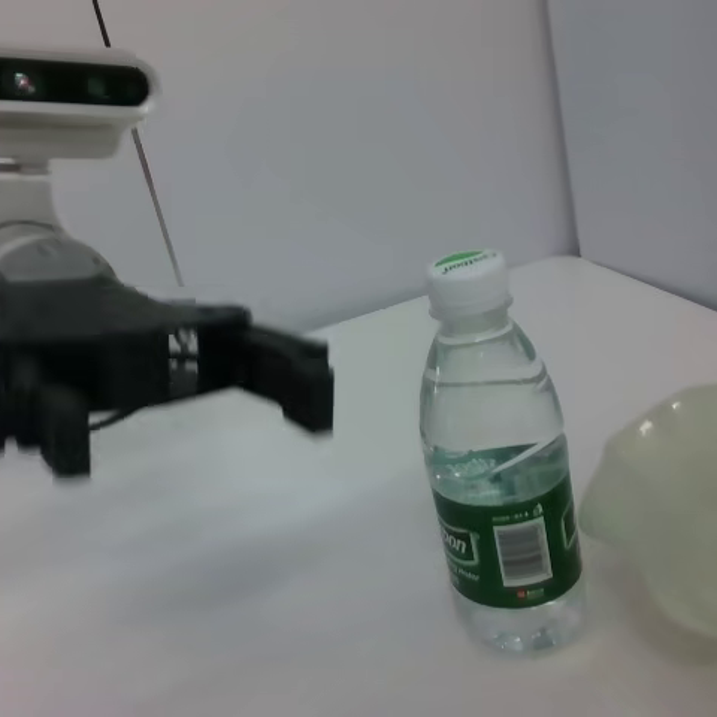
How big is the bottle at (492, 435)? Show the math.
Real span ≈ 17.9 cm
Edge pixels: (464, 252), (527, 652)
Apparent span = √((527 − 464)² + (652 − 252)²) = 405 px
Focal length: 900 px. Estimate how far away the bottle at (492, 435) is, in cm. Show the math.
Distance = focal length × real span ÷ apparent span = 900 × 17.9 ÷ 405 = 39.8 cm
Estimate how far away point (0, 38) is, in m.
0.682
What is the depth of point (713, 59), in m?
0.598
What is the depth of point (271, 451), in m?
0.626
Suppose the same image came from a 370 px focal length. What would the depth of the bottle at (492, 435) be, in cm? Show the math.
Distance = focal length × real span ÷ apparent span = 370 × 17.9 ÷ 405 = 16.4 cm
